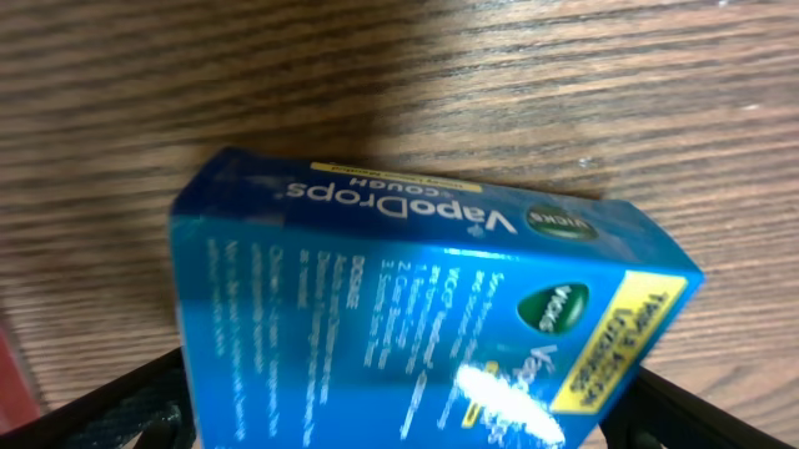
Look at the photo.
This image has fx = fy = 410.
Operator: Quick one: gripper-relative move to the blue box seen at (420,311), all three components? Roughly is fine.
Robot: Right: 0 centimeters, up: 3 centimeters, back: 2 centimeters
